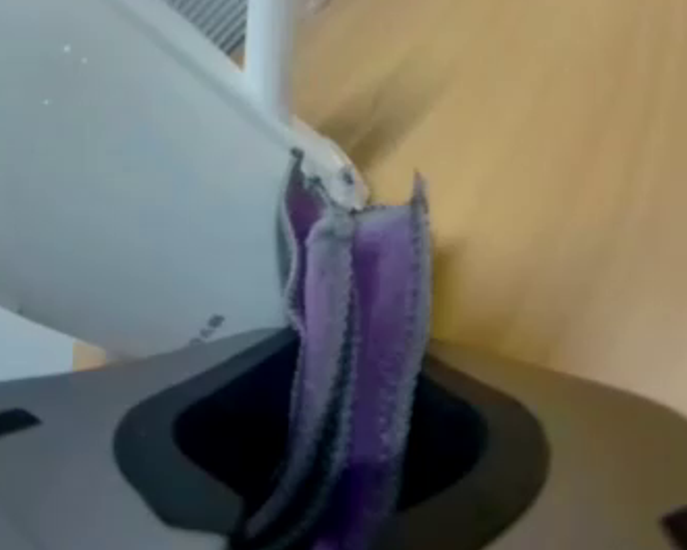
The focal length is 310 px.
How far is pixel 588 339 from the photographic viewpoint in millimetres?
91

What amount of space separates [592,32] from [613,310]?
0.144 meters

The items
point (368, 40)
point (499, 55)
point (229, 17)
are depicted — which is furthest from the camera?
point (229, 17)

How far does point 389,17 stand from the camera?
22.9 cm

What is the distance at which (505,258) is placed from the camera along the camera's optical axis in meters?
0.116

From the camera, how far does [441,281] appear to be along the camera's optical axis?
13.0 centimetres

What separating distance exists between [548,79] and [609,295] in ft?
0.356

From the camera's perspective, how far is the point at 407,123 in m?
0.169

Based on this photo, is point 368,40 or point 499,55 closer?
point 499,55

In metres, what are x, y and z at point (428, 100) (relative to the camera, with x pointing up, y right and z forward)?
(0.103, 0.053, 0.164)

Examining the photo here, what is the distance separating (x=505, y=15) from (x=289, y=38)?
0.545ft

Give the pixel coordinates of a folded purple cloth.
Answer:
[349, 349]

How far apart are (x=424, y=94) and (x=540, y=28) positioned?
0.276 ft

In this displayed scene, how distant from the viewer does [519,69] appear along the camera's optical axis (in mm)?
130

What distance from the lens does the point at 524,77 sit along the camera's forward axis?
0.127 metres

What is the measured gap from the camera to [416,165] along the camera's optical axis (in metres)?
0.156

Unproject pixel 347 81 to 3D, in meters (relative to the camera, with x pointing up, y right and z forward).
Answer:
(0.160, 0.004, 0.227)

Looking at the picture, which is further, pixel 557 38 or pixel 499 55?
pixel 499 55
